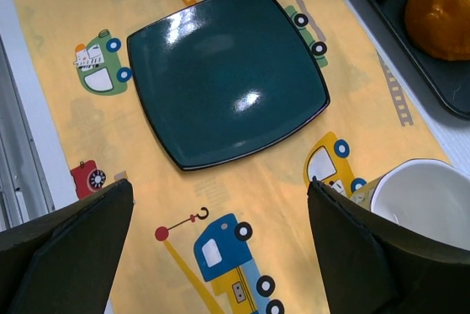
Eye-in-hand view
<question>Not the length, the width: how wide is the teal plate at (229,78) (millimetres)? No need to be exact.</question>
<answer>185</answer>
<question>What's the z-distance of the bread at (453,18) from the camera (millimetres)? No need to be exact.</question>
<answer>317</answer>
